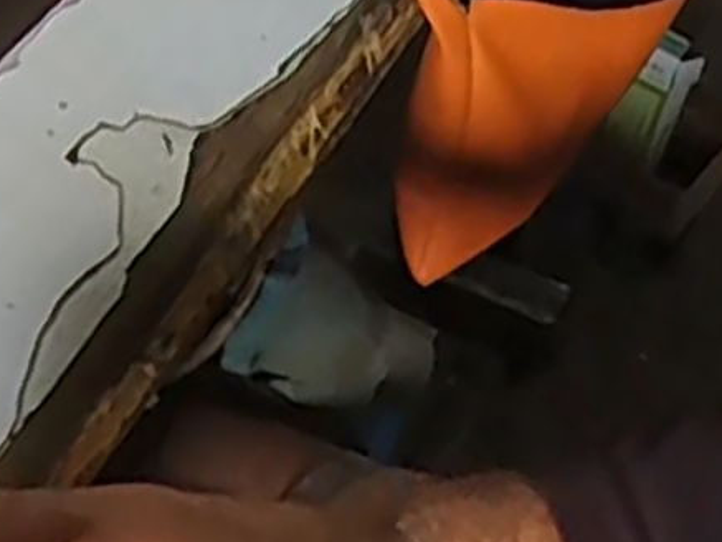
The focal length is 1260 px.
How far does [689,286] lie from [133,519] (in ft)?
3.423

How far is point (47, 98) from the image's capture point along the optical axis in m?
0.442

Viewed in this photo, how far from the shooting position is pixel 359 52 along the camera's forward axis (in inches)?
18.48

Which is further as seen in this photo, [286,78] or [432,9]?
[432,9]

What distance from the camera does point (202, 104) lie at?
437mm

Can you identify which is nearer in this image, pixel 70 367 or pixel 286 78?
pixel 70 367

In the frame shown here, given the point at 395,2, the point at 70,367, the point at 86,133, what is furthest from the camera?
the point at 395,2

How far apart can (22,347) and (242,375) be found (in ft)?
0.711

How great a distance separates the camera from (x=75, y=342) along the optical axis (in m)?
0.388

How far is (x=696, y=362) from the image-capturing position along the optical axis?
1.228m

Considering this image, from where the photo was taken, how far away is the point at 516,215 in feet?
2.017

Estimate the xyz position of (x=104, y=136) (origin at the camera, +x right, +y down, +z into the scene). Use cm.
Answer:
(-8.5, -4.5, 43.0)

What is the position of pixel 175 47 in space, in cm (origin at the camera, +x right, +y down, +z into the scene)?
(-6.6, -8.0, 45.3)

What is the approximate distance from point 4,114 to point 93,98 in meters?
0.030

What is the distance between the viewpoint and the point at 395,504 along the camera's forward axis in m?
0.324

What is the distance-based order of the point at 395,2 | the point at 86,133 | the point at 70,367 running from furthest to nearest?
the point at 395,2, the point at 86,133, the point at 70,367

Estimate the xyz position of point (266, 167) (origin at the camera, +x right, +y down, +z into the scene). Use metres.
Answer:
(-0.032, -0.036, 0.439)

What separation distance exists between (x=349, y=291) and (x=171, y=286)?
219 millimetres

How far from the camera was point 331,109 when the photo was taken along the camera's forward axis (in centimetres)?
46.2

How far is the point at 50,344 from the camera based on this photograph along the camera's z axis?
38.7 centimetres

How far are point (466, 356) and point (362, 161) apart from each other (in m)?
0.223
